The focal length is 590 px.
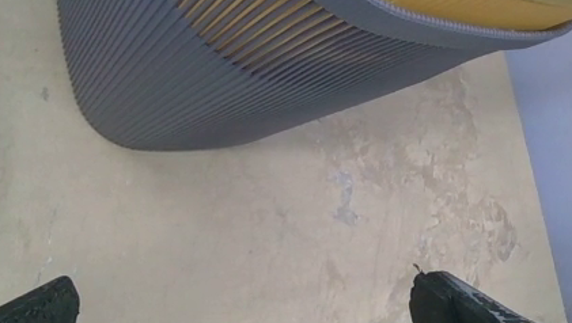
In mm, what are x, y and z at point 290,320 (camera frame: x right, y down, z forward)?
(4, 145, 524)

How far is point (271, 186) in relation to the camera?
547 mm

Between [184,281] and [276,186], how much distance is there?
5.12 inches

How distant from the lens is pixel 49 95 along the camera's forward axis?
0.450 metres

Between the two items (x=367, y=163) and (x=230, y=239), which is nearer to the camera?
(x=230, y=239)

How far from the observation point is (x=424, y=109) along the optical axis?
70.2cm

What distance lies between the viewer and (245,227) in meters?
0.521

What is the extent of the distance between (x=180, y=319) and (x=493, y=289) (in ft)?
1.345

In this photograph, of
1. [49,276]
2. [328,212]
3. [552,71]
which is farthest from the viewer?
[552,71]

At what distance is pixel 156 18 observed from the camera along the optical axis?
0.313 metres

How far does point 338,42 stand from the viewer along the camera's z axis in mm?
269

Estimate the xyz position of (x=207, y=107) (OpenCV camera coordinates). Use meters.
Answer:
(-0.049, -0.033, 0.364)

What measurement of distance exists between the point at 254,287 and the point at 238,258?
0.029 meters

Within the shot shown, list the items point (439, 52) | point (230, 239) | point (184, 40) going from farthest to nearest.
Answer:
point (230, 239), point (184, 40), point (439, 52)

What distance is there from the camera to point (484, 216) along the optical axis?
719mm

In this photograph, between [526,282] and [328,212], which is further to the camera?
[526,282]

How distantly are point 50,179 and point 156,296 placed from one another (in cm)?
12.1

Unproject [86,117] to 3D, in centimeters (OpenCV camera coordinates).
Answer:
(-15.7, -3.4, 45.9)

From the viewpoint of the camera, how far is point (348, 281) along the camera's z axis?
0.574 meters

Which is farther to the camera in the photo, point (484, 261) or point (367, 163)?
point (484, 261)

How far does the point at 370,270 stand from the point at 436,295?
1.553ft

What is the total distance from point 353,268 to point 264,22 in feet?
1.196

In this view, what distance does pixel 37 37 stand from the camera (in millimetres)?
455
